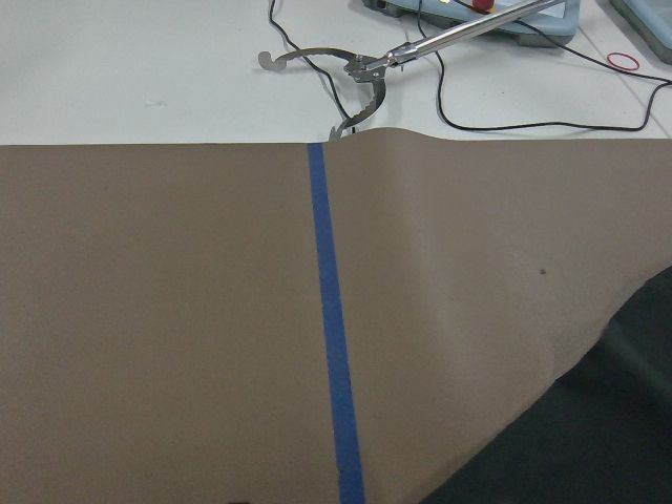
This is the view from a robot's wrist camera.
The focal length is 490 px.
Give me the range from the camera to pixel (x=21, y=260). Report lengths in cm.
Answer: 25.9cm
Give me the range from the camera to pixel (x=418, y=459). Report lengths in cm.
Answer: 20.7cm
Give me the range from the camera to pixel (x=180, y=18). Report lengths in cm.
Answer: 63.4cm
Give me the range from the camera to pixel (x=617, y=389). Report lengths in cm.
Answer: 22.8cm
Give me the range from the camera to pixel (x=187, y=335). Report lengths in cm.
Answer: 23.7cm
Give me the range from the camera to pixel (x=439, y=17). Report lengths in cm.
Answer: 64.4cm
